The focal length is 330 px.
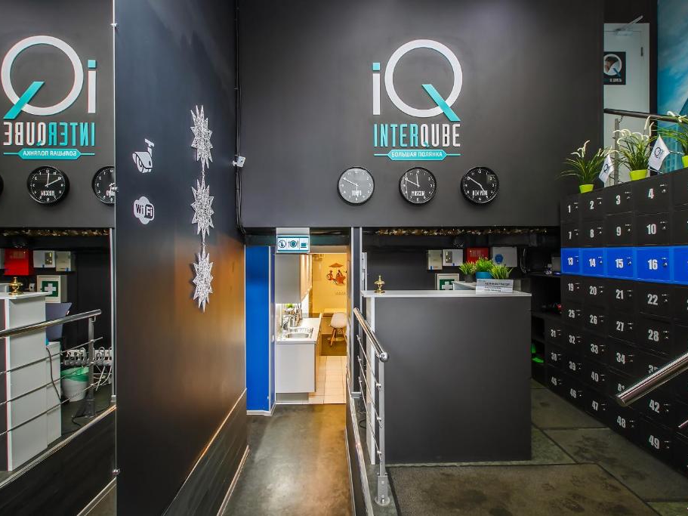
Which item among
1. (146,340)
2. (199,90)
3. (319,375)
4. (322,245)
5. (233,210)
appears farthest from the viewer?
(319,375)

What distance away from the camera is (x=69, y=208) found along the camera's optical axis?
1.56 metres

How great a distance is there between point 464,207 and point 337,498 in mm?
3406

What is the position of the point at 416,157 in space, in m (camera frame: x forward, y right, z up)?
(3.83, 0.84, 1.16)

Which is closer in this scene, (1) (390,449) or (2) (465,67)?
(1) (390,449)

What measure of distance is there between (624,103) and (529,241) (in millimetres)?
2848

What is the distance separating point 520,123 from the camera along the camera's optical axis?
3.88 meters

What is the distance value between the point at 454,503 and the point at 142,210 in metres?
2.72

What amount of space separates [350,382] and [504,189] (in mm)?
2887

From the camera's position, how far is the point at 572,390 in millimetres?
3964

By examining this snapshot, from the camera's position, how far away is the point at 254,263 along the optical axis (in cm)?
502

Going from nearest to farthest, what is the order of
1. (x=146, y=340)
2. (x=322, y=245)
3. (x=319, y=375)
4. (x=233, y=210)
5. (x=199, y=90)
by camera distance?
1. (x=146, y=340)
2. (x=199, y=90)
3. (x=233, y=210)
4. (x=322, y=245)
5. (x=319, y=375)

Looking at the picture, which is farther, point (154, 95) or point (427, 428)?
point (427, 428)

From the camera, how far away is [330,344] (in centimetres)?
934

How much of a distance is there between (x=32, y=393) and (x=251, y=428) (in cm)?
374

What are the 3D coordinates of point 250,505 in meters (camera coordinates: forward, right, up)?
(3.23, -0.91, -2.41)

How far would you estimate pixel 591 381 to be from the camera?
3.67 metres

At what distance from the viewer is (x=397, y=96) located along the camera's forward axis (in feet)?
12.5

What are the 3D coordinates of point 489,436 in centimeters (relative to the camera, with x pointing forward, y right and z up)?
(277, 121, -148)

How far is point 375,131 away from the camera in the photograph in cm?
381

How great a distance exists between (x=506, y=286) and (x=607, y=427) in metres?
2.04

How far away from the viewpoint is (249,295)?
5.02m

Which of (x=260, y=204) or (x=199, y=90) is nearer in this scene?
(x=199, y=90)
